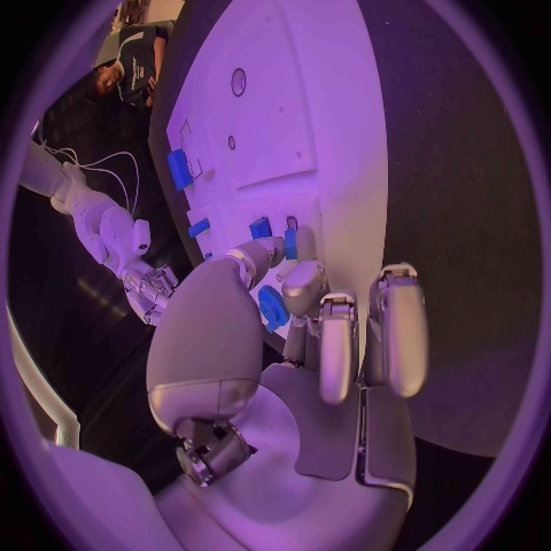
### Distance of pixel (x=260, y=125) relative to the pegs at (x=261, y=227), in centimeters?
That's roughly 7.8 centimeters.

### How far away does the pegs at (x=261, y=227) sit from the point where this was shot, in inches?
Looks like 6.1 inches.

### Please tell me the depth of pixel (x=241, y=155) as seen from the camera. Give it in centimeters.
14.0 centimeters.

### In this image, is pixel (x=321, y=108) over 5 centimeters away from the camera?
Yes

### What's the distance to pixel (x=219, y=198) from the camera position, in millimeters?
Roughly 221 millimeters from the viewpoint.

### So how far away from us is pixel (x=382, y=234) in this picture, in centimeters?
About 9.7 centimeters from the camera.

